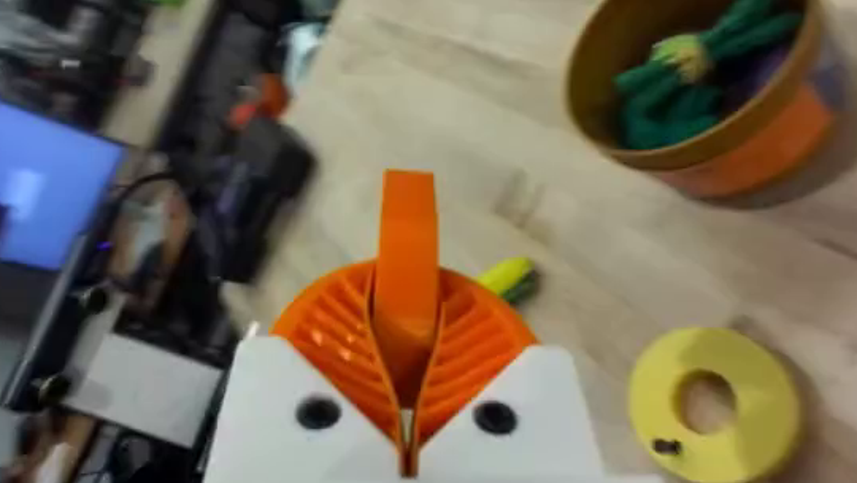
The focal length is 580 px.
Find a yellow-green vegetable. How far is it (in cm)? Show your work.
Position in the image: (505, 278)
Endpoints: (500, 262), (522, 302)
Apparent size = sqrt((522 - 500)**2 + (302 - 262)**2) = 46 px
True size ~ 4.0 cm
Distance from the camera = focal length * true size / apparent size = 580 * 4.0 / 46 = 50.4 cm
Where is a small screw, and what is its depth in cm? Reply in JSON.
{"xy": [664, 447], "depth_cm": 33.7}
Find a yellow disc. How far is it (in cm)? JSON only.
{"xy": [713, 401], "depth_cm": 34.0}
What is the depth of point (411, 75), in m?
0.734
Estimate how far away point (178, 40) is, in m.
2.384
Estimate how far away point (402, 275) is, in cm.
15.6
